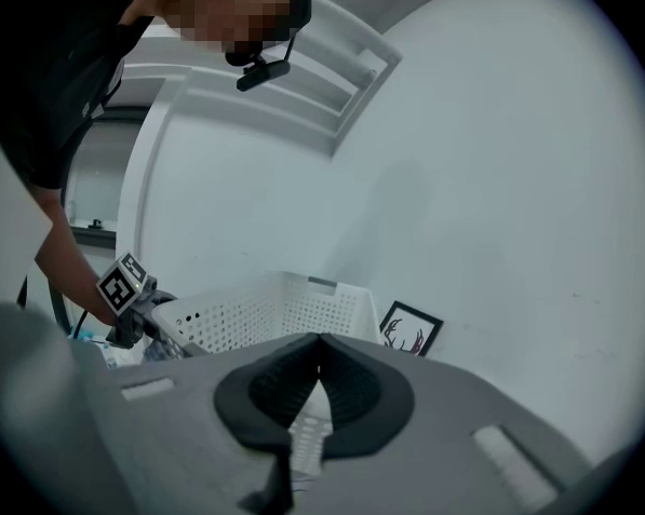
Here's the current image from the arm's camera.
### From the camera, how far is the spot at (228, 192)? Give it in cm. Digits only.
71.0

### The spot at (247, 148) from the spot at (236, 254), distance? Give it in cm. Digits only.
56.4

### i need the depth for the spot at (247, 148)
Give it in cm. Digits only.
70.8

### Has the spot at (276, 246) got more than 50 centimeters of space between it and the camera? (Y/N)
Y

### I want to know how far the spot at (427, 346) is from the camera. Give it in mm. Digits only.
341

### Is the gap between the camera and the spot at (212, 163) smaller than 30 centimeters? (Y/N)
N

